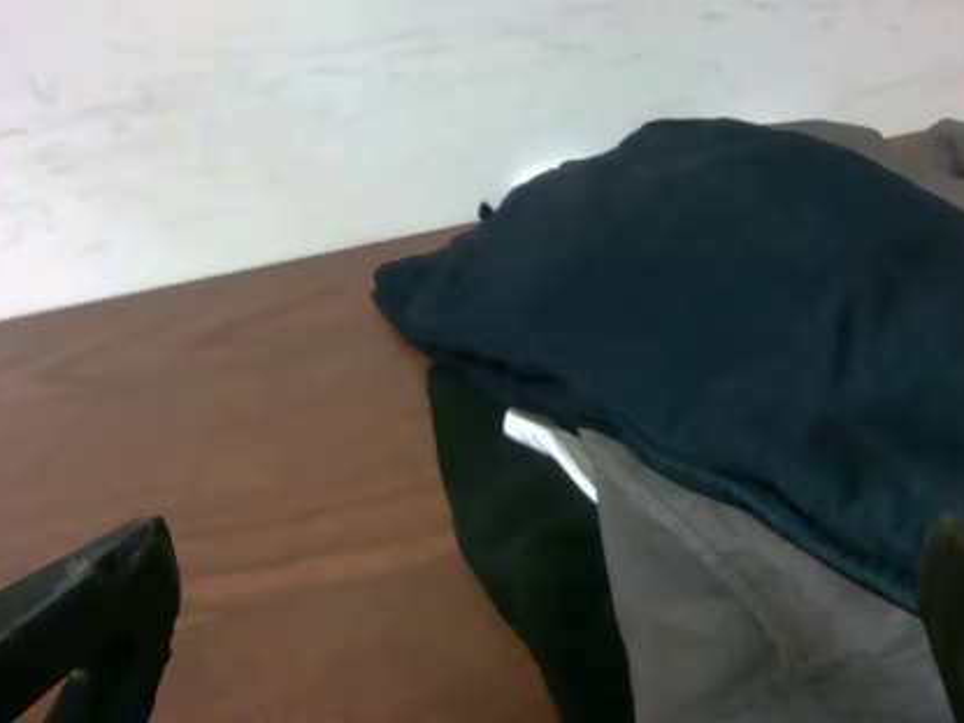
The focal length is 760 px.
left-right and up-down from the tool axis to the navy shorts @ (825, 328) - 119 mm to the right / 71 mm down
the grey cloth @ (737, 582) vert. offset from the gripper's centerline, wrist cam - 113 mm down
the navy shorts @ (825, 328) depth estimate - 317 mm
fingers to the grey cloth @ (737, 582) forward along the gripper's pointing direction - 113 mm
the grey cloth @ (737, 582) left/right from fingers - 63 mm to the right
